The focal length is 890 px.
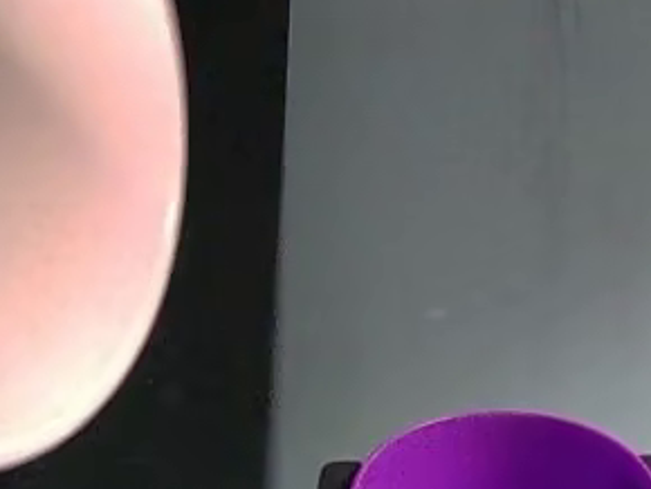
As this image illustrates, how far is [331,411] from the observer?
777mm

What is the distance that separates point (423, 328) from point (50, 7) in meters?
0.594

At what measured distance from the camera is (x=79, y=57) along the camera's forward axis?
0.211 metres

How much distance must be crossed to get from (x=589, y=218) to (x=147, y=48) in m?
0.600

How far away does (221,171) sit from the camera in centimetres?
44.5

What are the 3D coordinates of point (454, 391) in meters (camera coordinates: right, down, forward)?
(0.110, 0.123, 0.749)

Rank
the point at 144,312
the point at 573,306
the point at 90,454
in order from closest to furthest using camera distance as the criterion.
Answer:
the point at 144,312
the point at 90,454
the point at 573,306

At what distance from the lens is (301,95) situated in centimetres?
85.9

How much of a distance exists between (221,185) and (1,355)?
0.263 m

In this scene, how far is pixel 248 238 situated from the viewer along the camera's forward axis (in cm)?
47.4

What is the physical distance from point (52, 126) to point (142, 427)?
0.189 metres

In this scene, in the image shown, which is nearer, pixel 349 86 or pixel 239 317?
pixel 239 317

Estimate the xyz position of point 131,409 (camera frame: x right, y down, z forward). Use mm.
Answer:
(-75, 64, 369)

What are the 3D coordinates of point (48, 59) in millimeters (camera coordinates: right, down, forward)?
(-64, -44, 213)

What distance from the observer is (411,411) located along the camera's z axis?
0.756 meters

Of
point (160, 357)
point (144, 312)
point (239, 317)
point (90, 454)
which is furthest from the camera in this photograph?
point (239, 317)

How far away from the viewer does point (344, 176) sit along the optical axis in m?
0.825

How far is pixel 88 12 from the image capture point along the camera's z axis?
208mm

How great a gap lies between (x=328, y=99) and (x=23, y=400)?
69.6 cm

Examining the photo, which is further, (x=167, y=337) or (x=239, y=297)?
(x=239, y=297)

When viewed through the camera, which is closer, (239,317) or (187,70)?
(187,70)

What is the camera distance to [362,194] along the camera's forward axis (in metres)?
0.815

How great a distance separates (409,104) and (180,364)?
47.8cm
